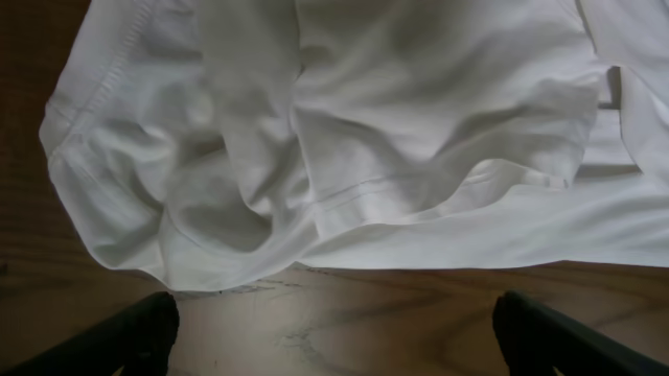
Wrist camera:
Q: Under 7.7cm from the camera, the spot at pixel (264, 142)? (Y/N)
A: N
Q: How much distance separates the camera from the spot at pixel (480, 195)? A rough figure will do.
A: roughly 19cm
Q: How far from the camera would you say the spot at pixel (608, 96) is? A rough figure will do.
A: roughly 20cm
Q: From where this photo was taken, how far away is the spot at pixel (422, 334)? A rough figure will do.
A: roughly 23cm
Q: How far into the scene is the spot at pixel (294, 149), counting from the camera? A rough figure will do.
A: roughly 18cm
